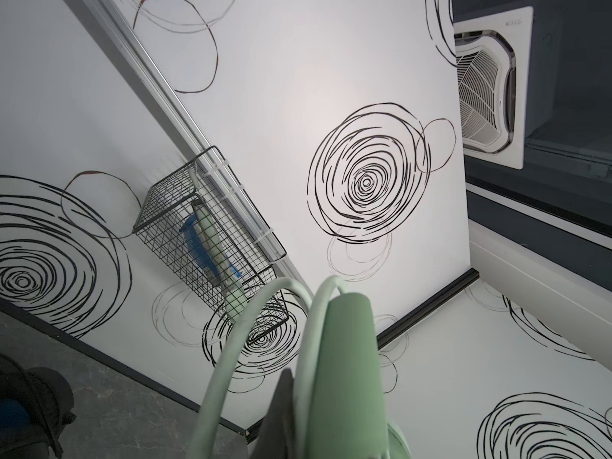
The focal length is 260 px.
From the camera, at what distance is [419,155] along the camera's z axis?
24.54 inches

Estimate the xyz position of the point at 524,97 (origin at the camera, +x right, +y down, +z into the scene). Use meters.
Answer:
(1.345, -0.758, 1.611)

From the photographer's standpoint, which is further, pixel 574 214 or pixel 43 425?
pixel 574 214

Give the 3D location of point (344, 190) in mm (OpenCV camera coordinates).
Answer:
(89, -83, 599)

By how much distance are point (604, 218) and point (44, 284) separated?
2.766m

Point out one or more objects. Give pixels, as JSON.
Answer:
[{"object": "headband", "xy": [344, 378]}]

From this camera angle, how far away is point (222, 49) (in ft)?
1.351

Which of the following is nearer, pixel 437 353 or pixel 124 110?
pixel 124 110

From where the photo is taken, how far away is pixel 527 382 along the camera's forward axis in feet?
2.195

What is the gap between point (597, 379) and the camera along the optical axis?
24.39 inches

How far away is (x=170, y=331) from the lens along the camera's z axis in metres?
0.602

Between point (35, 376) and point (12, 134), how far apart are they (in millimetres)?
324

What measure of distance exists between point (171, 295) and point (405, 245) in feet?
2.047

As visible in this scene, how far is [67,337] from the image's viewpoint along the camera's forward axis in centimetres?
50.1

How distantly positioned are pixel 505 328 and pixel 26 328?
1.139m

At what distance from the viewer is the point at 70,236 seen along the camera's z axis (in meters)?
0.453

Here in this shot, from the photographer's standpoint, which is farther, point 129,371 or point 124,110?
point 129,371

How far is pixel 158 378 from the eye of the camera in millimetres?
631
